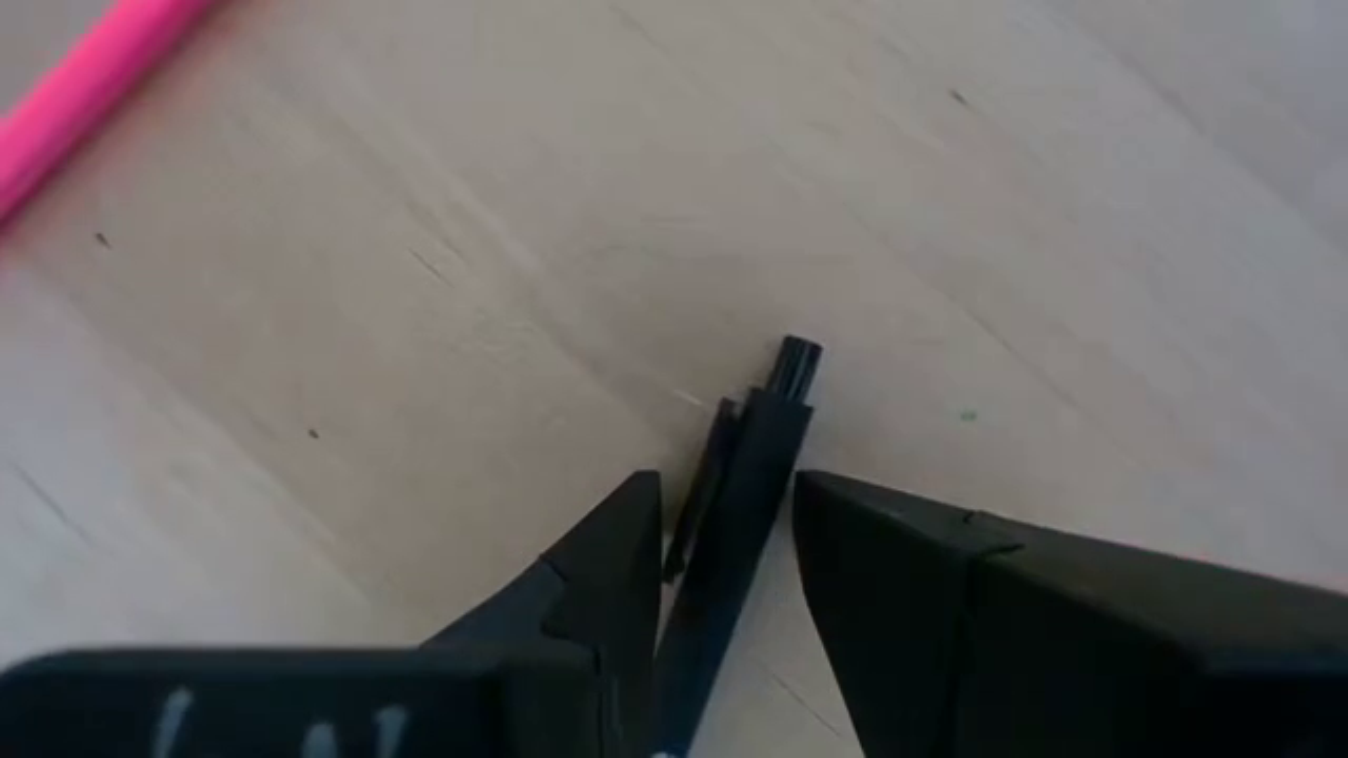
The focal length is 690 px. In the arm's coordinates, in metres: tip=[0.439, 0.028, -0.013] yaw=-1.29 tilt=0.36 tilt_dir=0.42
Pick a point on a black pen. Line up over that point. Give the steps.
Black pen: at (742, 468)
Going straight down, the gripper lands at: (736, 496)
Offset right in the image ≈ 0.000 m
Offset up in the image ≈ 0.005 m
Image right, in the arm's axes = (cos(yaw), sin(yaw)) = (cos(-1.29), sin(-1.29)) = (0.277, -0.961)
Image up, in the arm's axes = (-sin(yaw), cos(yaw)) = (0.961, 0.277)
Move = offset right * image right + offset up * image up = 0.000 * (0.277, -0.961) + 0.005 * (0.961, 0.277) = (0.005, 0.001) m
Target = tip + move = (0.439, 0.028) + (0.005, 0.001) = (0.444, 0.029) m
Distance to move = sqrt(0.005^2 + 0.001^2) = 0.005 m
Lined up to begin with (within 0.02 m)? 0.005 < 0.02, so yes
